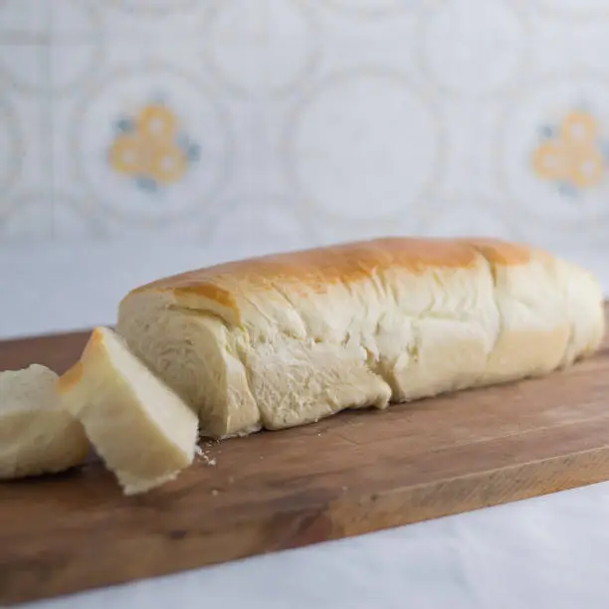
The range from the camera to the sliced white bread near (128, 415) is 25.9in.
